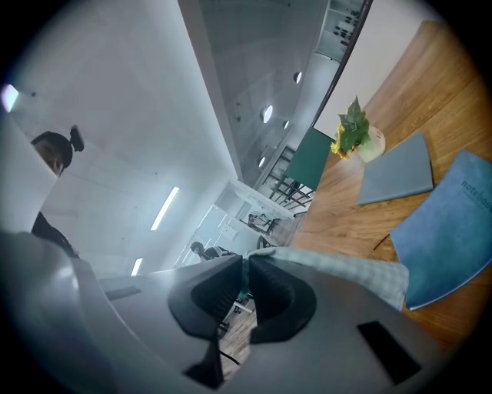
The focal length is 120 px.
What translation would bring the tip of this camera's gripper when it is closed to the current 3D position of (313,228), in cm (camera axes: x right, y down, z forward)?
(30.8, 8.3, 36.9)

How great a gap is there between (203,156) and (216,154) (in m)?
0.562

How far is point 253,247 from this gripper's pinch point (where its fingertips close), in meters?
3.228

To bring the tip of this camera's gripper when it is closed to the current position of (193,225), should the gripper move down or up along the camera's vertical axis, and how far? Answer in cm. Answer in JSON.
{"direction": "down", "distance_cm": 76.3}

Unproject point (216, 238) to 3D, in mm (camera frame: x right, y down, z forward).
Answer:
(-881, 1156, 3191)

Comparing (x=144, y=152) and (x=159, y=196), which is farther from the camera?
(x=159, y=196)

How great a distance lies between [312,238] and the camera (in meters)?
0.436

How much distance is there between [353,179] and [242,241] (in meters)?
3.121

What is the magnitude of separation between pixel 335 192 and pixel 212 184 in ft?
11.284

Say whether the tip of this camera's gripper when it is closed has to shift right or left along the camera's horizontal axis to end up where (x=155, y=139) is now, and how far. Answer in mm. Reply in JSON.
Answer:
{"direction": "left", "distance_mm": 1947}

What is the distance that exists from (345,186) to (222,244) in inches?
128.70

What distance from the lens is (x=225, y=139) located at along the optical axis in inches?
76.44

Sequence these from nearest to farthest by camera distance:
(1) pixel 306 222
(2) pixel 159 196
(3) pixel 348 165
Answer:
1. (3) pixel 348 165
2. (1) pixel 306 222
3. (2) pixel 159 196

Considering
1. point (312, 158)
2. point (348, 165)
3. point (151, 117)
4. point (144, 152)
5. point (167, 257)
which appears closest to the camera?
point (348, 165)

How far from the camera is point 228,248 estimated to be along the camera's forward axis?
308.9 centimetres

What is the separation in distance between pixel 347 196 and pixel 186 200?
12.106ft

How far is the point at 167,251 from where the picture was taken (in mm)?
3153

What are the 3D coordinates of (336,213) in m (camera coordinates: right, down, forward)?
(0.329, 0.054, 0.363)

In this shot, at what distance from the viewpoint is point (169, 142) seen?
7.418 ft

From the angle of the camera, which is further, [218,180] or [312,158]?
[218,180]

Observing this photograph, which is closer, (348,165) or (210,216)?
(348,165)

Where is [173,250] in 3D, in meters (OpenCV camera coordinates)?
(-2.316, 1.648, 3.113)

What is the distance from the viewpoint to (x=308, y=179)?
1.252 meters

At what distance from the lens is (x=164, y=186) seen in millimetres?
2668

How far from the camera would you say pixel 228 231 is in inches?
127.76

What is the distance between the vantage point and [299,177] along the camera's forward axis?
1.304 metres

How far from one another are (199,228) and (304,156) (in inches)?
128.23
